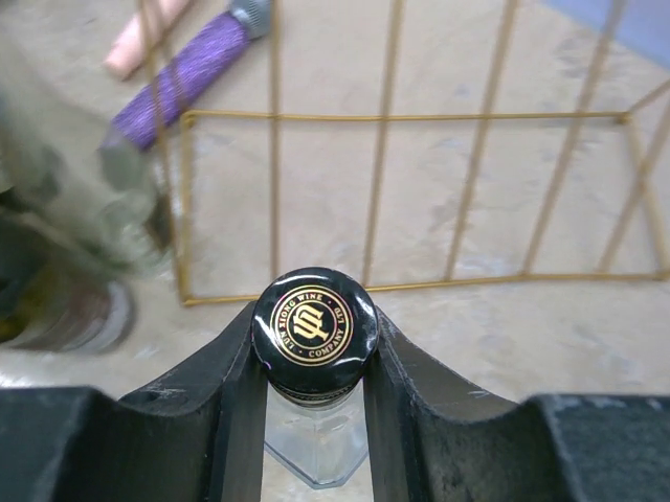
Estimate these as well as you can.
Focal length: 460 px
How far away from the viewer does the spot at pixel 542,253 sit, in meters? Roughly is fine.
0.49

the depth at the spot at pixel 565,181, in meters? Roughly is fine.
0.52

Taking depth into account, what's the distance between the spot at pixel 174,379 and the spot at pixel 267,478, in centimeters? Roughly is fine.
36

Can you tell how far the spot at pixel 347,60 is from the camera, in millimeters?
512

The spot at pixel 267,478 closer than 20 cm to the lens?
No

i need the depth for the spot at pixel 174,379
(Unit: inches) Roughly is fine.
3

